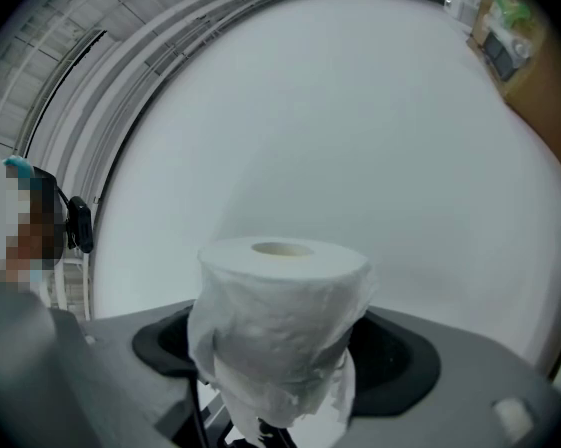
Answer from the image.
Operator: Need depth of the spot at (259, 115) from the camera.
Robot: 34.2 centimetres
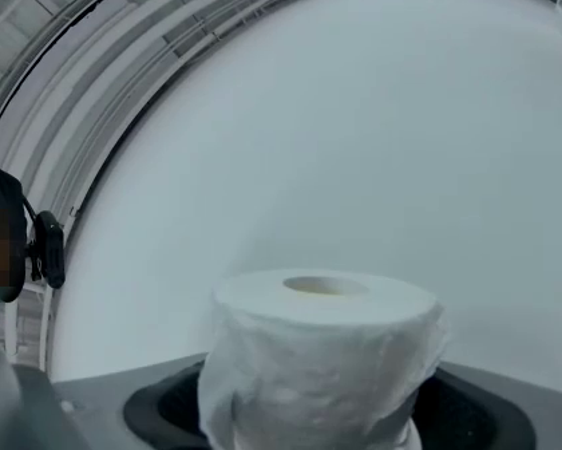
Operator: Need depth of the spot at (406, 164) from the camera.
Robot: 26.4 centimetres
